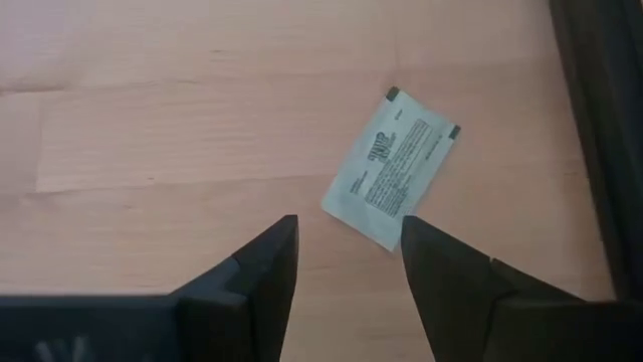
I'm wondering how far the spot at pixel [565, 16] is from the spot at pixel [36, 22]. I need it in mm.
259 millimeters.
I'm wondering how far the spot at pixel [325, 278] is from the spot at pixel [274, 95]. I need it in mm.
85 millimeters.
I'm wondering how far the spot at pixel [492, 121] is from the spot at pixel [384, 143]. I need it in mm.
49 millimeters.
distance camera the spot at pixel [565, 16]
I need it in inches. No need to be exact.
6 inches.
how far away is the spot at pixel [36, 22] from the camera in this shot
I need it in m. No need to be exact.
0.17 meters.
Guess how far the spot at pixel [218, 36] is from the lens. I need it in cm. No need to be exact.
16 centimeters.
